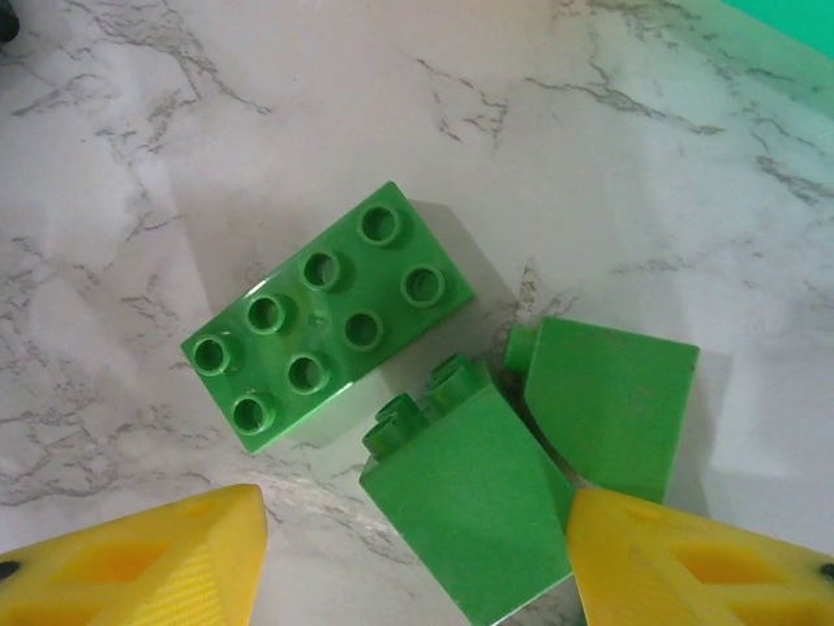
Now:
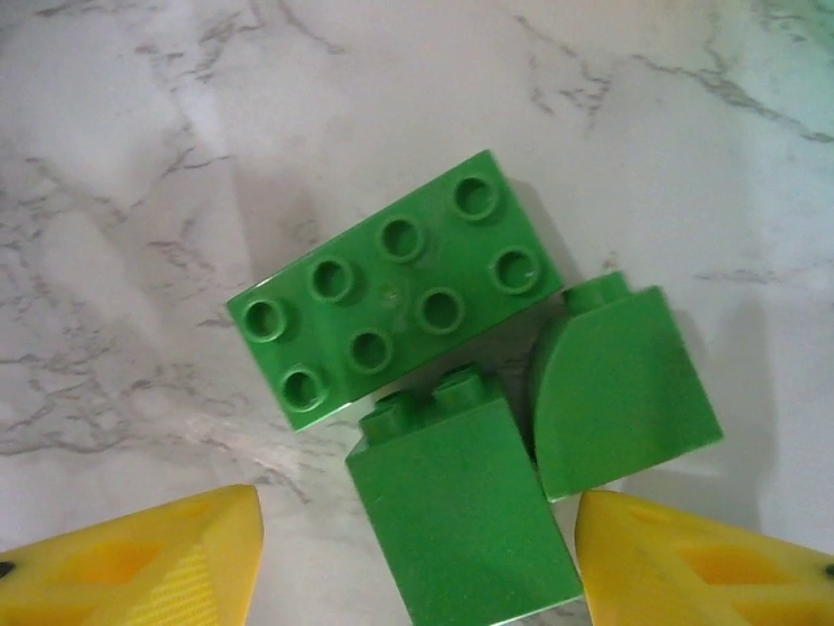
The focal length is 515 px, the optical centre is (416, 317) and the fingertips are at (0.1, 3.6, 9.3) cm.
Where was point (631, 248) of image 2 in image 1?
[546, 252]
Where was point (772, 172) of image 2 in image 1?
[666, 167]
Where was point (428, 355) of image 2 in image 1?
[358, 371]
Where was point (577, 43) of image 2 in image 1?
[474, 75]
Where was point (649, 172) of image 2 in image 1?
[553, 181]
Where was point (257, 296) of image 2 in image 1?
[204, 335]
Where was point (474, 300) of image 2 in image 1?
[390, 317]
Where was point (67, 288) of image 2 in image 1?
[54, 348]
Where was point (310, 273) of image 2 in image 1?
[248, 309]
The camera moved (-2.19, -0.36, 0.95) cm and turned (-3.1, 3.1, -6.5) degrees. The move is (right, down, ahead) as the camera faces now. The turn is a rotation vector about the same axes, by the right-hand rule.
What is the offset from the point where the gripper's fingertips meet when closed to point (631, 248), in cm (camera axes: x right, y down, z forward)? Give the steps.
Match in image 1: (546, 252)
Lens distortion: small
Without the rotation = (546, 252) rotated by (3.1, -3.1, 6.5) degrees = (526, 238)
Shift in x = 526 - 631 = -105 px
Pixels from centre = 526 - 416 = 110 px
Depth = (focal length * move right - pixels from centre * move ahead) / shift = (515 * (-2.19) - 110 * 0.95) / (-105) = (-1127.85 - 104.5) / (-105) = -1232.35 / (-105) = 11.7 cm
Right of the camera = (x - centre x) * depth / focal length = (631 - 416) * 11.7 / 515 = 4.9 cm
Down from the camera = (y - centre y) * depth / focal length = (248 - 317) * 11.7 / 515 = -1.6 cm
Offset = (right, down, depth) - fingertips = (4.9, -1.6, 11.7) - (0.1, 3.6, 9.3) = (4.8, -5.2, 2.4) cm
Between the fingers? no
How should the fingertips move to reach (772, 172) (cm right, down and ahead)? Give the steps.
Match in image 1: (666, 167)
Lens distortion: small
Without the rotation = (666, 167) rotated by (3.1, -3.1, 6.5) degrees = (653, 168)
Shift in x = 653 - 772 = -119 px
Pixels from centre = 653 - 416 = 237 px
Depth = (focal length * move right - pixels from centre * move ahead) / shift = (515 * (-2.19) - 237 * 0.95) / (-119) = (-1127.85 - 225.15) / (-119) = -1353 / (-119) = 11.4 cm
Right of the camera = (x - centre x) * depth / focal length = (772 - 416) * 11.4 / 515 = 7.9 cm
Down from the camera = (y - centre y) * depth / focal length = (172 - 317) * 11.4 / 515 = -3.2 cm
Offset = (right, down, depth) - fingertips = (7.9, -3.2, 11.4) - (0.1, 3.6, 9.3) = (7.8, -6.8, 2.1) cm
Between the fingers? no
